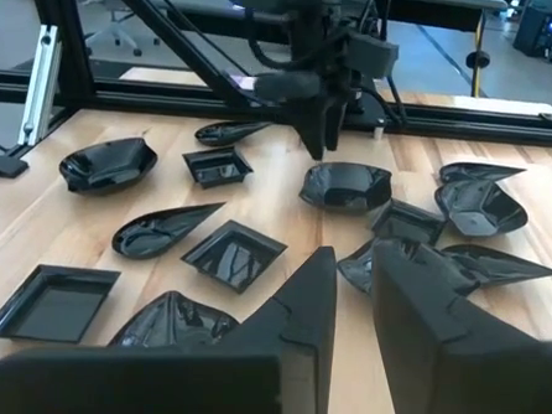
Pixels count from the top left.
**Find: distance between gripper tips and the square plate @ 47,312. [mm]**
264

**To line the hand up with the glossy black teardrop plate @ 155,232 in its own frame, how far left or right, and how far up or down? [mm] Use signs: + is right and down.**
-152, 97

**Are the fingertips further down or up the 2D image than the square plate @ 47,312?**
up

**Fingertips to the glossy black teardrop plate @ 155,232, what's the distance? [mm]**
281

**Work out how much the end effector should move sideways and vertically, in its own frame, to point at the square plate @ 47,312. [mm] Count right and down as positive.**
-197, 118

